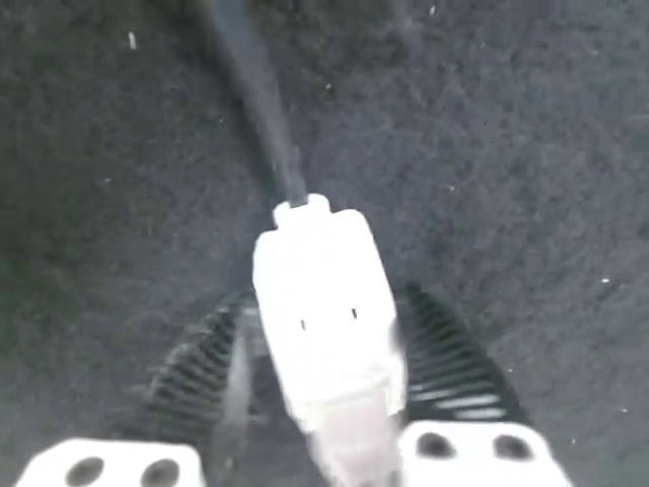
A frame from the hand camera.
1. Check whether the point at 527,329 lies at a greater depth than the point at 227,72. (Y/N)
Y
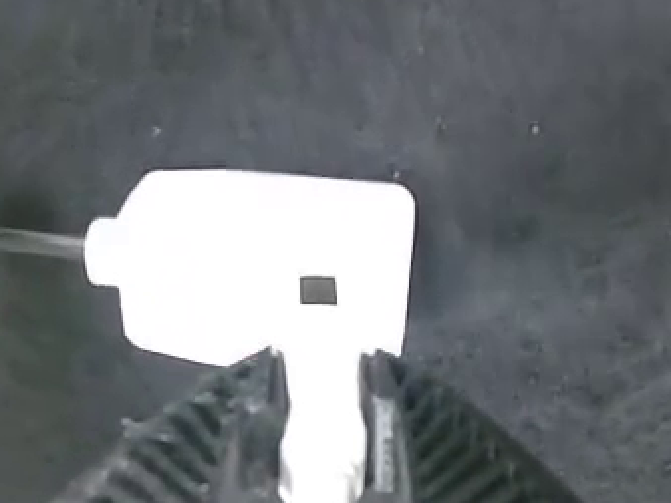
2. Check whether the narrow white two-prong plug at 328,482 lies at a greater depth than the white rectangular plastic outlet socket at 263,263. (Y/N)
N
